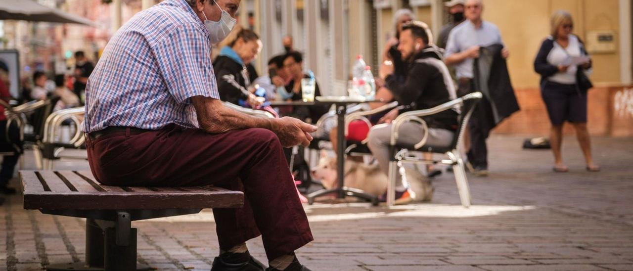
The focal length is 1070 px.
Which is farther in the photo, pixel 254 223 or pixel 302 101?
pixel 302 101

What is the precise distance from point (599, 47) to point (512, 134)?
228cm

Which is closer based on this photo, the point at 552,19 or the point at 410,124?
the point at 410,124

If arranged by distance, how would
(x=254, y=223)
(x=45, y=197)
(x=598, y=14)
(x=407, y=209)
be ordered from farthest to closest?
1. (x=598, y=14)
2. (x=407, y=209)
3. (x=254, y=223)
4. (x=45, y=197)

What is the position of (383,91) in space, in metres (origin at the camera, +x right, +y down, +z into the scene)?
(0.65, -0.43, 10.44)

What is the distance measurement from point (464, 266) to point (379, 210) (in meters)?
3.19

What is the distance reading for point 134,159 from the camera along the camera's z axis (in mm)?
4438

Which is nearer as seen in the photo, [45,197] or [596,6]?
[45,197]

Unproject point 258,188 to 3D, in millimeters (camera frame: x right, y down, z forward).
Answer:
(-240, 219, 4426)

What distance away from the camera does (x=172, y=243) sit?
6324 mm

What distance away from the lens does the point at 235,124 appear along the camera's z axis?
451 centimetres

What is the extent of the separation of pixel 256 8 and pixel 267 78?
99.9 feet

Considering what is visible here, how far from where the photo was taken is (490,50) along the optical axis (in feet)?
40.1

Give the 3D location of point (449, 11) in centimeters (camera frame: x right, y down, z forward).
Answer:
(176, -165, 1422)

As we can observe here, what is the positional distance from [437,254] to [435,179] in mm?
6101

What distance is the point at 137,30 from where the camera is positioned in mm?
4480

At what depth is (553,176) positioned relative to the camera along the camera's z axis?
1156 cm

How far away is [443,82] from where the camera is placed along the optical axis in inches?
356

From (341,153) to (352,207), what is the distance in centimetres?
66

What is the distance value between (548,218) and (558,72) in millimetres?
4859

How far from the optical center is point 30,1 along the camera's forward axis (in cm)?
1213

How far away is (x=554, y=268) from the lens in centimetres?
537

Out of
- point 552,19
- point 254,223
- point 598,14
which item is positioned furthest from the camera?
point 598,14
